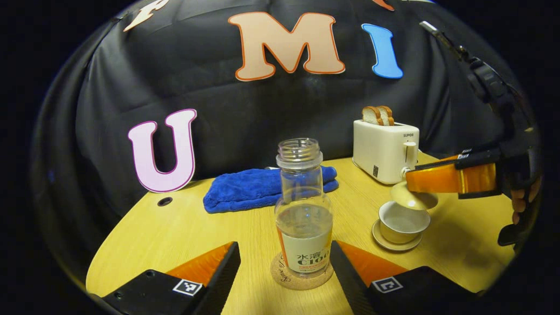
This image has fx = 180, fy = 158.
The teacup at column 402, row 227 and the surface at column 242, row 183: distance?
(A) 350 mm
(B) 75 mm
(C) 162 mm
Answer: A
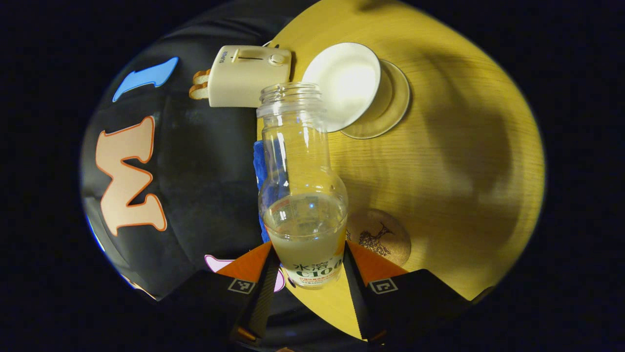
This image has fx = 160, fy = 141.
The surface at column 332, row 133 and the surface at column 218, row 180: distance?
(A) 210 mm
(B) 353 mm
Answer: B
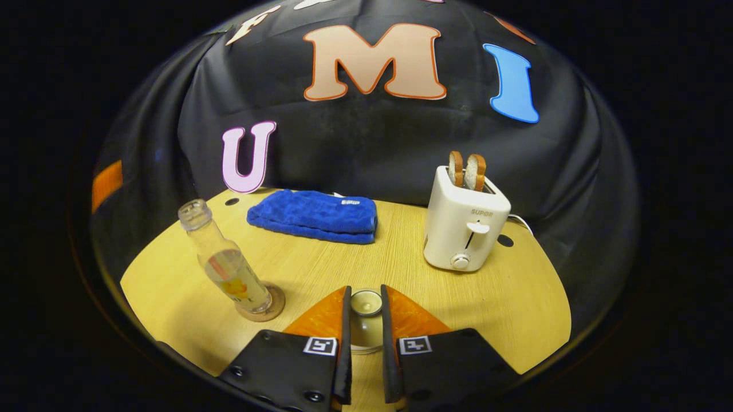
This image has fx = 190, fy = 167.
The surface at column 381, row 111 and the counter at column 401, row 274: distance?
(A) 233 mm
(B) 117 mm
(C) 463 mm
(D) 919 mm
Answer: C
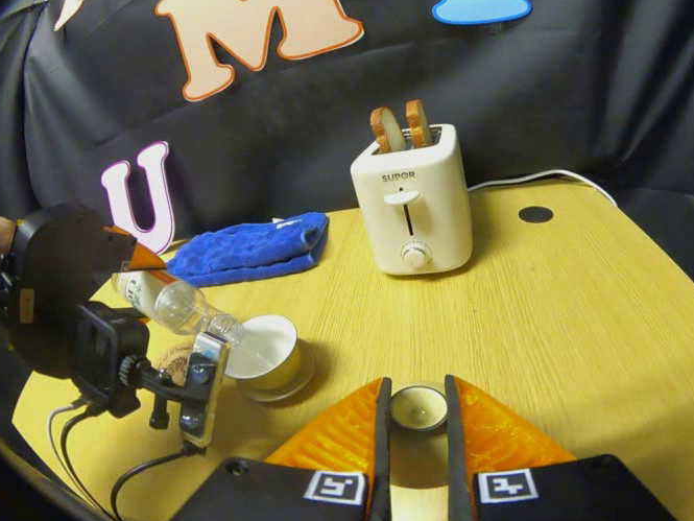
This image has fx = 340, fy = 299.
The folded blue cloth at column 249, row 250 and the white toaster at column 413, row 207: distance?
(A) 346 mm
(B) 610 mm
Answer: A
